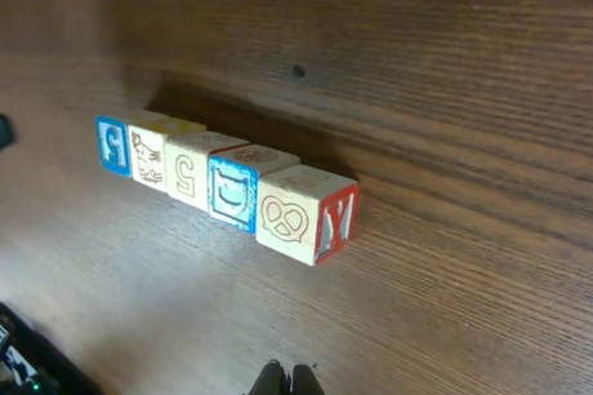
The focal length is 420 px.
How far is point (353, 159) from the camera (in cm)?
17.6
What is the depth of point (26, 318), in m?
0.547
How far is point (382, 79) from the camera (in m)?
0.158
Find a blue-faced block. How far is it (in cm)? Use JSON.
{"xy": [239, 165], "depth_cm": 17.6}
